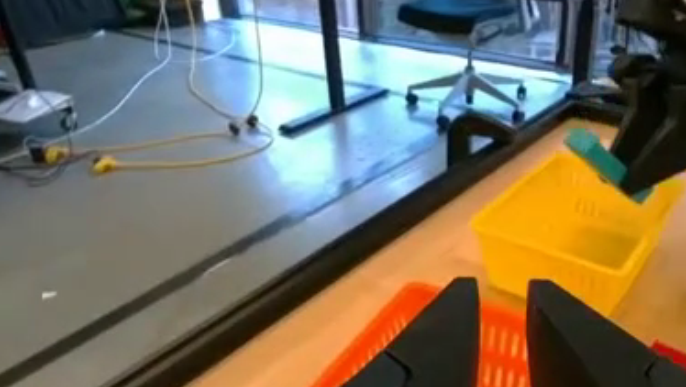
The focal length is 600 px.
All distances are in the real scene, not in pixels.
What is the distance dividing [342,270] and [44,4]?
4.301 m

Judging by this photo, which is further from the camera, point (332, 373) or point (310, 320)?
point (310, 320)

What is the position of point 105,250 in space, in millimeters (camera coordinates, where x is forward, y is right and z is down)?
(2199, -800, 197)

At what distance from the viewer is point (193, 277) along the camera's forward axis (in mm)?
1988

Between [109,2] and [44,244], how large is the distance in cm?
283.3

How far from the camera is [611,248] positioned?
0.456 m

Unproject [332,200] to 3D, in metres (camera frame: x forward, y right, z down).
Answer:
(2.356, -0.028, 0.029)

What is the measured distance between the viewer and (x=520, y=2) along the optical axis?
2.720m

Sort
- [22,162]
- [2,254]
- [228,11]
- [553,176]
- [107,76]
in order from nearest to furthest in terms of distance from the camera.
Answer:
[553,176] < [2,254] < [22,162] < [107,76] < [228,11]

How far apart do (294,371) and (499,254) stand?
157mm

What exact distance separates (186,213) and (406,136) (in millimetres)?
1075

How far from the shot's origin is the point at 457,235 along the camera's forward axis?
50.0cm

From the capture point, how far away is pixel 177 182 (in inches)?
103.42

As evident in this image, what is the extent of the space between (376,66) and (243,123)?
109.7 cm

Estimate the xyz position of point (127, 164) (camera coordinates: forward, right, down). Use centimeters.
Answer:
(284.6, -94.1, -13.0)

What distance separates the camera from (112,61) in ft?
14.166

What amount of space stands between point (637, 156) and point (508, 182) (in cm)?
18.3

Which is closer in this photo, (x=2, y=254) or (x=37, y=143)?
(x=2, y=254)

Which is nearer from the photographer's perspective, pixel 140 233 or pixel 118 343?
pixel 118 343

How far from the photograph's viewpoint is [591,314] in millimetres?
83

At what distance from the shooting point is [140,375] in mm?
372

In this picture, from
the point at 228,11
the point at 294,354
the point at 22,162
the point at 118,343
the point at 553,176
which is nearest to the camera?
the point at 294,354

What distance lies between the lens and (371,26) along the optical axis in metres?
4.185
